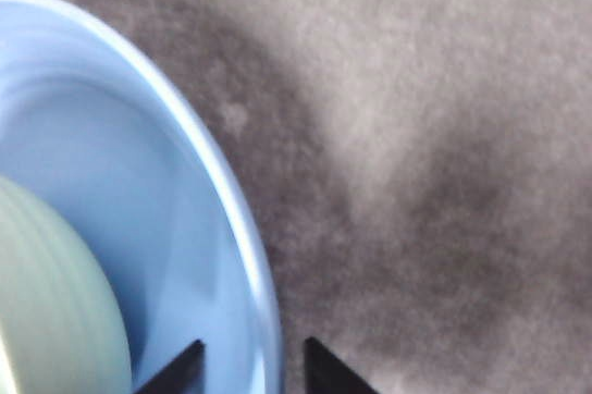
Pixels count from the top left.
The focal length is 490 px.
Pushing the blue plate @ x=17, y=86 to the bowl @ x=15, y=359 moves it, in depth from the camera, closer
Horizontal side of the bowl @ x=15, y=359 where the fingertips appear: right
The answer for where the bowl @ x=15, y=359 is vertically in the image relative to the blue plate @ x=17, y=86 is down.
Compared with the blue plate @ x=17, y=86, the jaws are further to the right in the image.
